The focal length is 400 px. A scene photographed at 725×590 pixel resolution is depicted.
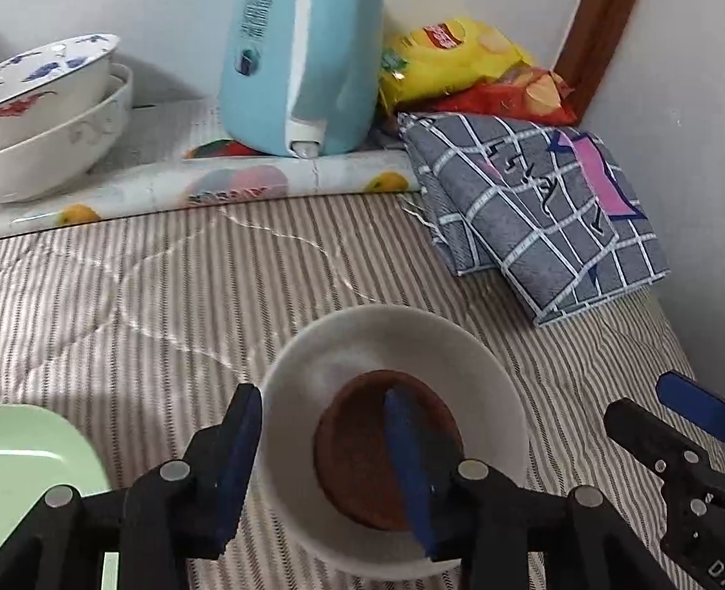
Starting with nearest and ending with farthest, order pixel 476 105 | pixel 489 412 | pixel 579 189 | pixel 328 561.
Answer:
pixel 328 561 → pixel 489 412 → pixel 579 189 → pixel 476 105

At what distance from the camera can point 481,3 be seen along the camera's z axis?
1.283 feet

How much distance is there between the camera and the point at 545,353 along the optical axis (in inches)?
10.67

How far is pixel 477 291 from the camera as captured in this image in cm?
29.3

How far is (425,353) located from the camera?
195 millimetres

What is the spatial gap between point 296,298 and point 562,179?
0.27m

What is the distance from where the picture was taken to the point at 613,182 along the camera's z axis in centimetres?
34.8

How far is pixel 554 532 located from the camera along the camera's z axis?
6.6cm

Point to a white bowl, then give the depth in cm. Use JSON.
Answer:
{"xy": [491, 363], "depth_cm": 18.3}

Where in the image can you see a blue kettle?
(302, 38)

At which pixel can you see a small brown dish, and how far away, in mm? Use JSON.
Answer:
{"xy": [355, 447], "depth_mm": 154}

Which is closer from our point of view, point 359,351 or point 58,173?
point 359,351

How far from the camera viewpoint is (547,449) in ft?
0.75

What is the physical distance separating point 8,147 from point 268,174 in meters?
0.19

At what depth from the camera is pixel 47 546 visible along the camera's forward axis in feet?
0.14

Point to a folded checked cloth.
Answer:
(535, 206)

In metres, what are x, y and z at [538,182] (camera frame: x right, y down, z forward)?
(0.157, -0.098, 0.318)

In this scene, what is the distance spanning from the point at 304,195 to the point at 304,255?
0.186 ft

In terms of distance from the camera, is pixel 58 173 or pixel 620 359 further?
pixel 620 359

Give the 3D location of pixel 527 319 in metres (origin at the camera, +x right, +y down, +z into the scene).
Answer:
(0.127, 0.019, 0.287)

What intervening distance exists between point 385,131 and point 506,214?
0.17 meters
